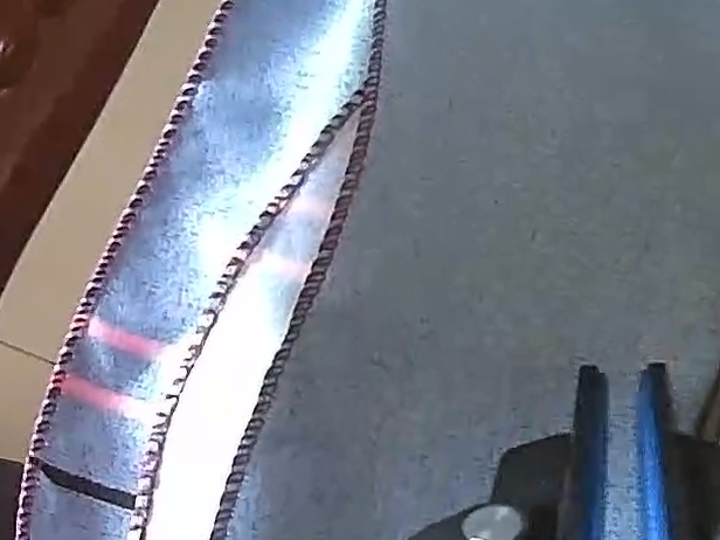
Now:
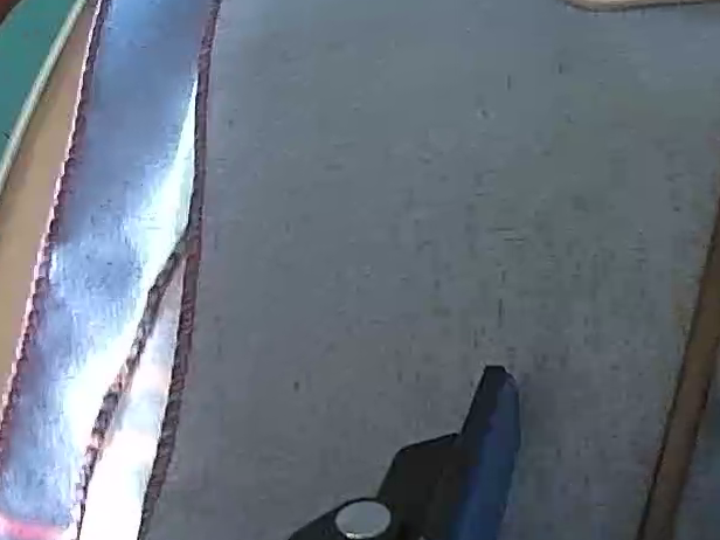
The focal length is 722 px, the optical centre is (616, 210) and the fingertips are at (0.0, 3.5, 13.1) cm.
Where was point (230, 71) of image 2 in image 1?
out of view
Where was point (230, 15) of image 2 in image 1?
out of view
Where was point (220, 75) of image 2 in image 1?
out of view
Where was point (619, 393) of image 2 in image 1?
[684, 332]
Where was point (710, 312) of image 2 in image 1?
out of view
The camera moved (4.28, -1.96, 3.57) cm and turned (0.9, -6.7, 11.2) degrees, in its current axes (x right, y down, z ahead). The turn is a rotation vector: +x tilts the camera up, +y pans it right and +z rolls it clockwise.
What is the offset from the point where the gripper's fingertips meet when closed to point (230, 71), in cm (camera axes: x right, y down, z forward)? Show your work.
In image 1: out of view, so can't triangulate
Depth ~ 15.0 cm
Right of the camera ~ -9.1 cm
Down from the camera ~ -3.2 cm
From the fingertips = (right, down, depth) - fingertips = (-9.1, -3.2, 15.0) - (0.0, 3.5, 13.1) = (-9.1, -6.7, 1.9) cm
If I closed now, would that point be between the fingertips? no
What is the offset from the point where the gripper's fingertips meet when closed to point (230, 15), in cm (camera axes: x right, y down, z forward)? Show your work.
In image 1: out of view, so can't triangulate
Depth ~ 15.6 cm
Right of the camera ~ -9.6 cm
Down from the camera ~ -4.8 cm
From the fingertips = (right, down, depth) - fingertips = (-9.6, -4.8, 15.6) - (0.0, 3.5, 13.1) = (-9.6, -8.3, 2.5) cm
If I closed now, would that point be between the fingertips? no
